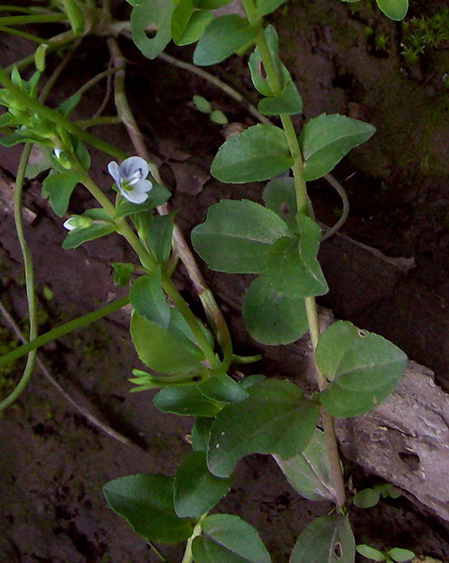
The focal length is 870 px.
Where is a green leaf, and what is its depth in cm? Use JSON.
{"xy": [261, 426], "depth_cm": 12.3}
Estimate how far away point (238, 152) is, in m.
0.119
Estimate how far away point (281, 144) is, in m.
0.120
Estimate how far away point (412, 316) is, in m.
0.146
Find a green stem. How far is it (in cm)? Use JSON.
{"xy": [311, 299], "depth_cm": 12.7}
